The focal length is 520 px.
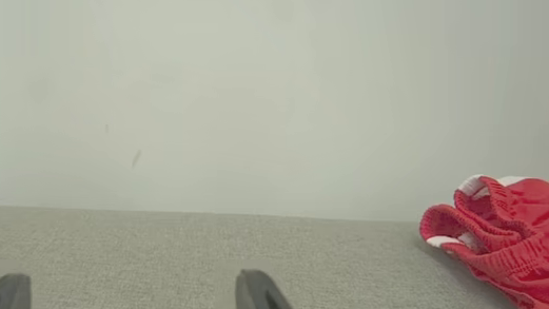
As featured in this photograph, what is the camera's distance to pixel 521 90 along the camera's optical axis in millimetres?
620

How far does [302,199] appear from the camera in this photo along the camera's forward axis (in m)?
0.63

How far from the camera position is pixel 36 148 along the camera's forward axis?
0.60m

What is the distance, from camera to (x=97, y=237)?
381 millimetres

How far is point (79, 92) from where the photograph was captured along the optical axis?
23.08 inches

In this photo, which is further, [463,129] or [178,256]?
[463,129]

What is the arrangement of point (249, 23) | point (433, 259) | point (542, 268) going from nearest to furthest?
point (542, 268) → point (433, 259) → point (249, 23)

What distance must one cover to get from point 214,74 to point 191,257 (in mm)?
279

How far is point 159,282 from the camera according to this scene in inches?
12.72

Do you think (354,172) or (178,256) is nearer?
(178,256)

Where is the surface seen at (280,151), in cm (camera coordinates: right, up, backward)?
(0.6, 0.3, -61.8)

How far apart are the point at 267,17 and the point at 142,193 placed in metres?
0.23

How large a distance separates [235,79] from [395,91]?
0.550 feet

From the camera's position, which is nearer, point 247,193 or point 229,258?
point 229,258

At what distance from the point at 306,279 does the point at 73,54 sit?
386 mm

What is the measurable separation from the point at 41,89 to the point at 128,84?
0.10 m

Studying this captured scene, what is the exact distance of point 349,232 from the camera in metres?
0.44

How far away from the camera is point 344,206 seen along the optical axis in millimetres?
637

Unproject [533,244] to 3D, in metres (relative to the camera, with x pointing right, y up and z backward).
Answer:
(0.150, -0.055, -0.338)

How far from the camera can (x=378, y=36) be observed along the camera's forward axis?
0.60 metres

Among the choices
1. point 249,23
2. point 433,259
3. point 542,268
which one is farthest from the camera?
point 249,23

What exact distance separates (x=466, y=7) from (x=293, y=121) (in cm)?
19.2

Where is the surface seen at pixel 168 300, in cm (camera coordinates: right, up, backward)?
(-6.2, -8.7, -30.3)
